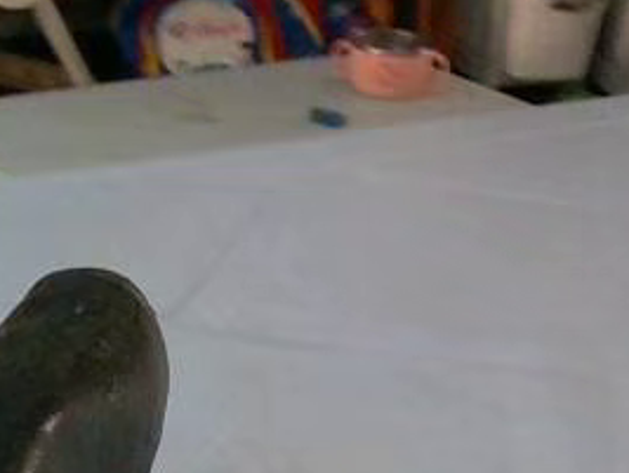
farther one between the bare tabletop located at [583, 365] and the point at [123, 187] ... point at [123, 187]
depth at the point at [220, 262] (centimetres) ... 25.7
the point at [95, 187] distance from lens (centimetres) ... 29.4
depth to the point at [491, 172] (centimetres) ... 34.0
